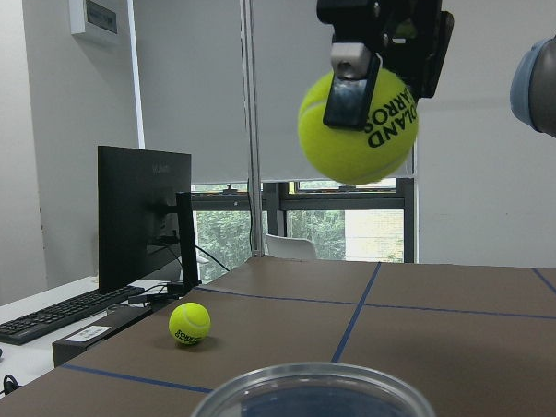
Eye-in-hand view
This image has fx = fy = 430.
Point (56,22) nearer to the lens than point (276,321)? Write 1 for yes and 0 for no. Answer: 0
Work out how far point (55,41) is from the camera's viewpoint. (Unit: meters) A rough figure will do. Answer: About 2.19 m.
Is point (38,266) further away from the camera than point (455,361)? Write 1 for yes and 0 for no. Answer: 1
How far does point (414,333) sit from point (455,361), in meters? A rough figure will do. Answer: About 0.11 m.
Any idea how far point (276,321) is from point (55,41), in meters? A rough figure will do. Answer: About 2.08 m.
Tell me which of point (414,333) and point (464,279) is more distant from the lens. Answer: Point (464,279).
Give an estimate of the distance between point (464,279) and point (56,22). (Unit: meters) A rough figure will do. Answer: About 2.27 m.
